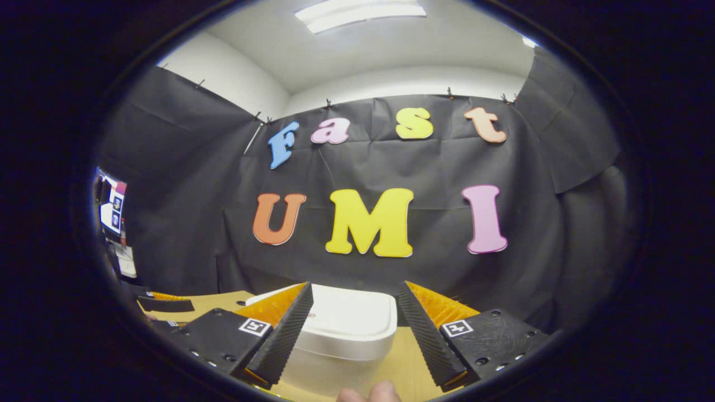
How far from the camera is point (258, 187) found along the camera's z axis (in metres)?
0.947

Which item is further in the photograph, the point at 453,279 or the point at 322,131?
the point at 322,131

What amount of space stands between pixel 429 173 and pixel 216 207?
1229 mm

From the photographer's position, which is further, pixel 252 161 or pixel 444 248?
pixel 252 161

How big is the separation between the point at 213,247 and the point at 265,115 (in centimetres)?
133.0

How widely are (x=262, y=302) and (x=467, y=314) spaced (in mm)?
136

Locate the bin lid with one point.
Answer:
(352, 321)

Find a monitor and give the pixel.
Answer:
[111, 204]

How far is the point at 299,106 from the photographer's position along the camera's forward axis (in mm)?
1572

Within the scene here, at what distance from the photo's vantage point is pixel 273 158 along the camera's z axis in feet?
3.267

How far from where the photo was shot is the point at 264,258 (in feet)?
2.560

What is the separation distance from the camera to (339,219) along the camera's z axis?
2.426ft

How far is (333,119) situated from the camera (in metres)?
0.970

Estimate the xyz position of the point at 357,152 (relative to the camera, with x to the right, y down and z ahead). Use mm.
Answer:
(-10, -299, 819)

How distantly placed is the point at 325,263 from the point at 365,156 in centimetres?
57.3

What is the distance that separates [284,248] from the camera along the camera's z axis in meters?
0.768

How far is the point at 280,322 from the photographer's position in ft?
0.238

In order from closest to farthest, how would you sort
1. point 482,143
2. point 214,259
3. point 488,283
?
point 488,283 → point 482,143 → point 214,259

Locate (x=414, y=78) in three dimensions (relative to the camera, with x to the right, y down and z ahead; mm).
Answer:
(529, -1415, 1217)
